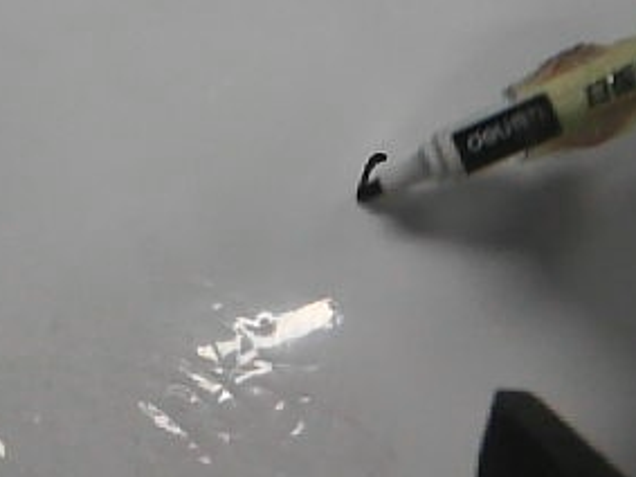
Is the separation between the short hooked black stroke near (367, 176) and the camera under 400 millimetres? Yes
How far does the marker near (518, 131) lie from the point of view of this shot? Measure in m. 0.305 metres
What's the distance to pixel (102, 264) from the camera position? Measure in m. 0.264 metres
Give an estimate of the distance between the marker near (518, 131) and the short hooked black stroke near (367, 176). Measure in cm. 4.5 centimetres
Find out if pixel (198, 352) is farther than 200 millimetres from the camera Yes
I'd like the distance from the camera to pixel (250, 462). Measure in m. 0.279 metres
